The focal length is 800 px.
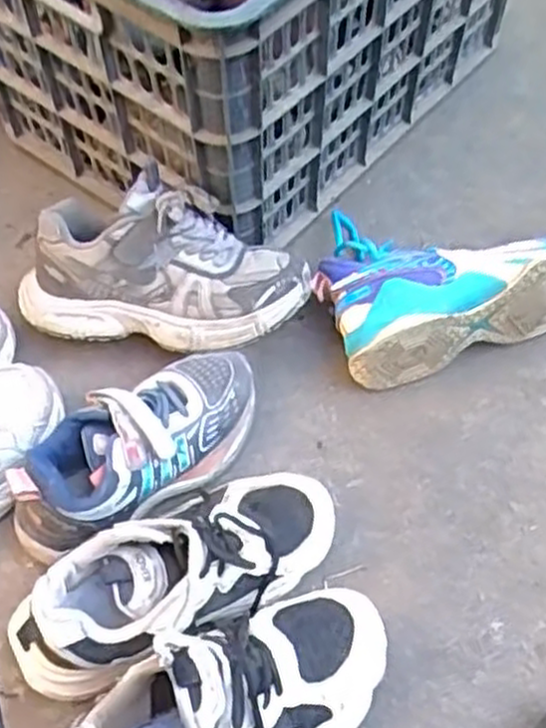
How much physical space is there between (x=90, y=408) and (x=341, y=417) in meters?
0.214

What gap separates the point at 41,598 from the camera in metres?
0.513

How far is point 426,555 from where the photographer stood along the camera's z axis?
0.616m

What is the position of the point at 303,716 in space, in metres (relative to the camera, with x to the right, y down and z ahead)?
(0.020, 0.230, 0.509)

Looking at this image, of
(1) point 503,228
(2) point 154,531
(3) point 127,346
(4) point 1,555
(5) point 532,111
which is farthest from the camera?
(5) point 532,111

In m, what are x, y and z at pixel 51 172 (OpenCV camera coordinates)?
(-0.234, -0.201, 0.867)

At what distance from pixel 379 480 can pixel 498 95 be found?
491 mm

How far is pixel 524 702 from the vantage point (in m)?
0.551

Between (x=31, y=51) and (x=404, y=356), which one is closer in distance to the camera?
(x=404, y=356)

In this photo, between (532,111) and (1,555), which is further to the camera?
(532,111)

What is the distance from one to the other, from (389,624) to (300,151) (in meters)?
0.411

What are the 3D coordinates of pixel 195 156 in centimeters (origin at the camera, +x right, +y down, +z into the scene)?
(-6.2, -16.7, 66.3)

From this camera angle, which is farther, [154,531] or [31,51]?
[31,51]

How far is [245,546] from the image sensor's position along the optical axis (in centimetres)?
56.4

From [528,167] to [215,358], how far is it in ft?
1.358

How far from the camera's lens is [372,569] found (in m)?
0.612

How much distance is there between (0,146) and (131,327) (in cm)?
33.6

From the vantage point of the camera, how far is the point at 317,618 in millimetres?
534

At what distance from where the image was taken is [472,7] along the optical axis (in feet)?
2.753

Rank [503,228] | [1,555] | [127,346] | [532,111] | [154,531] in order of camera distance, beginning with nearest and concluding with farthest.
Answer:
1. [154,531]
2. [1,555]
3. [127,346]
4. [503,228]
5. [532,111]

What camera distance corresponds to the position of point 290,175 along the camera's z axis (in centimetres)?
72.6

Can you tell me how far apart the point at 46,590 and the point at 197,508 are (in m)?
0.124

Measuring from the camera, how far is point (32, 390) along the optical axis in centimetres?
65.4
